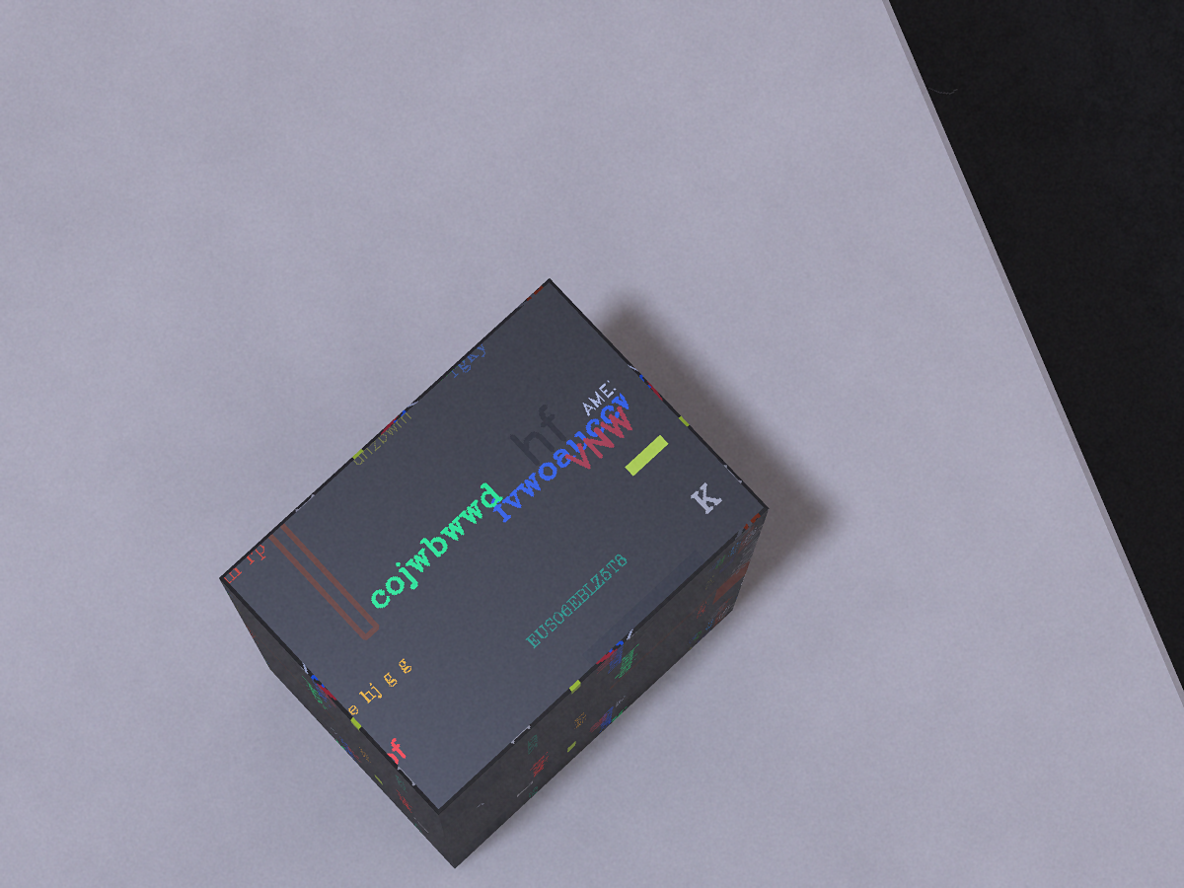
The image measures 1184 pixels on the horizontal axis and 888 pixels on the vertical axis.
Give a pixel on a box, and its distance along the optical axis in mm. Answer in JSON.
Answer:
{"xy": [499, 571], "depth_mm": 792}

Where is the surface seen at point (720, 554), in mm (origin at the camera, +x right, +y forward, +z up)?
(26, 795, -23)

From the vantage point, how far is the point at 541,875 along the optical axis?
3.067ft

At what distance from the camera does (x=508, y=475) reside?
2.609 feet

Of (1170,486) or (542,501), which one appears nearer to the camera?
(542,501)

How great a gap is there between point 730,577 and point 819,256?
12.9cm

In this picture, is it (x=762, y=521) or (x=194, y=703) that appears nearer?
(x=762, y=521)

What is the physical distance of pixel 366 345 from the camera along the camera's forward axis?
95.8cm

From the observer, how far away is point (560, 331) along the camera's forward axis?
80.1cm

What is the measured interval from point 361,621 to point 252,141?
21.3 centimetres

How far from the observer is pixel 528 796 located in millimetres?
927

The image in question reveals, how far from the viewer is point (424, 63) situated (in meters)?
0.97

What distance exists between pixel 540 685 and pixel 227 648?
0.573 ft

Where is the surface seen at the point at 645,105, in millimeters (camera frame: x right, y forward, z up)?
(13, 970, 85)

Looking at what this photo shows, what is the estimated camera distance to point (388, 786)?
88.8cm

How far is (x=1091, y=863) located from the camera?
93.7cm

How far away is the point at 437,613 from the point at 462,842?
0.363 feet

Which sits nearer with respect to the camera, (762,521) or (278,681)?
(762,521)
